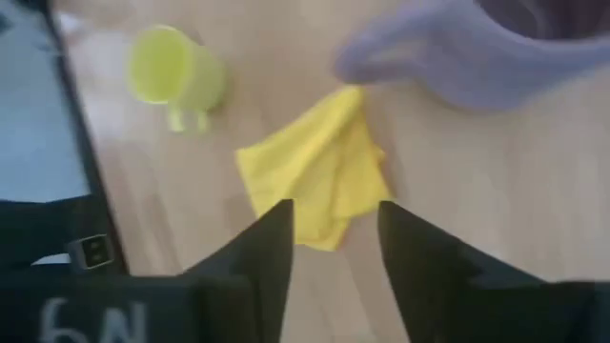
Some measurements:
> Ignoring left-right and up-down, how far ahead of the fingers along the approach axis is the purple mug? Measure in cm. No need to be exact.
Still 2 centimeters.
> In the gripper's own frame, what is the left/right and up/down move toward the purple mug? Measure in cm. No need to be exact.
You'd go 6 centimeters right and 6 centimeters up.
